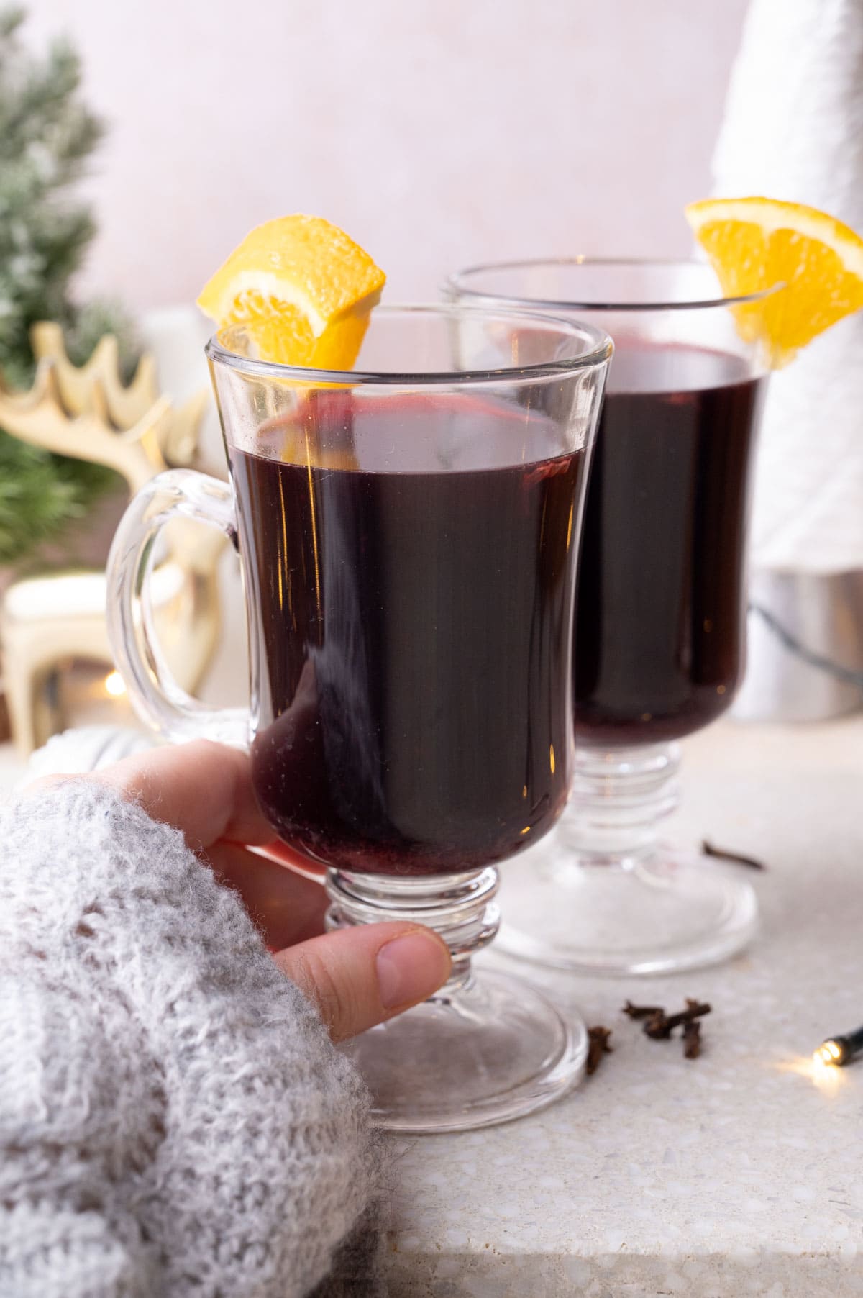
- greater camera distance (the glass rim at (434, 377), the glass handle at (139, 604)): The glass handle.
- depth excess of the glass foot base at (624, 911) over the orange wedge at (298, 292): 11.2 centimetres.
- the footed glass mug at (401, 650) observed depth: 39.6 centimetres.
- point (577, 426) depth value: 40.1 centimetres.
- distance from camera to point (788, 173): 54.8 centimetres.
